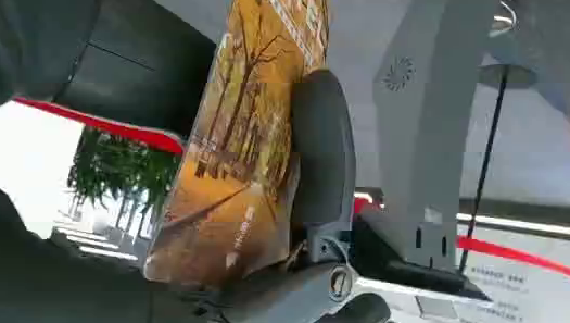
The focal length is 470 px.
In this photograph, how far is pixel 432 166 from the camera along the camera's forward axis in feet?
3.834

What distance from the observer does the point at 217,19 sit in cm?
258.7

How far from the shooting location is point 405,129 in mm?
1181

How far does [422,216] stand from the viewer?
1128 mm

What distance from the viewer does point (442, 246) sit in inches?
45.42

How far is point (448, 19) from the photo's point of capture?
123.0 centimetres

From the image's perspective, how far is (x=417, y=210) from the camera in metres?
1.121

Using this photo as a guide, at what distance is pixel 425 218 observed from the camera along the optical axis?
113.4cm

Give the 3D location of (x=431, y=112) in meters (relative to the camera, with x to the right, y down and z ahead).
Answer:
(0.369, -0.122, 1.184)

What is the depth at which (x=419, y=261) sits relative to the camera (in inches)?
43.29
